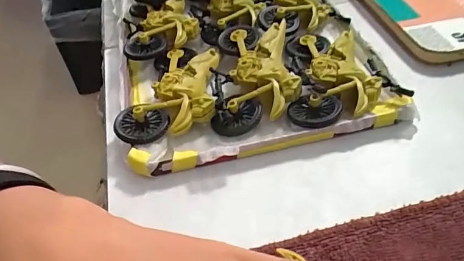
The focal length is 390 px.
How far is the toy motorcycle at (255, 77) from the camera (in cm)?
30.1
